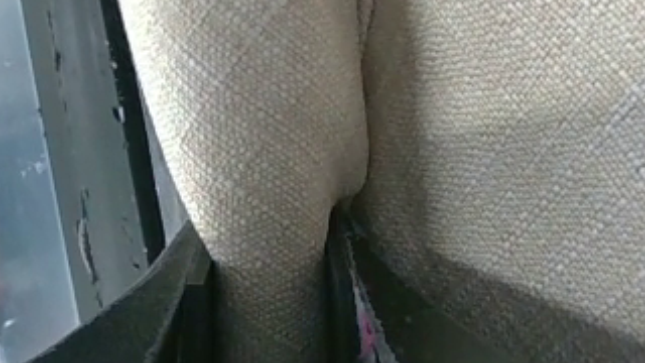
Estimate the distance from the fingertips to the cloth near [619, 73]. Measure in mm. -> about 75 mm
